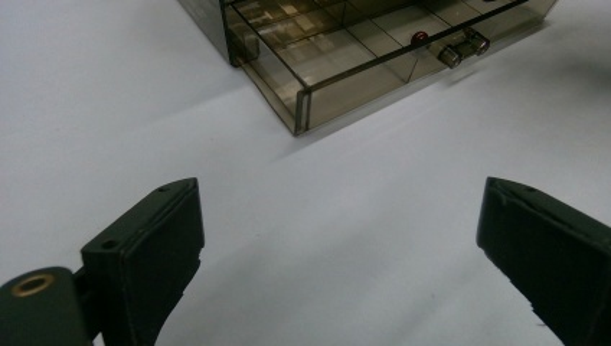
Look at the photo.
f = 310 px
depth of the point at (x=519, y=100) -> 186 millimetres.
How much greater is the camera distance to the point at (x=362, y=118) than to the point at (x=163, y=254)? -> Looks like 99 millimetres.
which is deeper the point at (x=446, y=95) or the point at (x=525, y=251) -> Probably the point at (x=446, y=95).
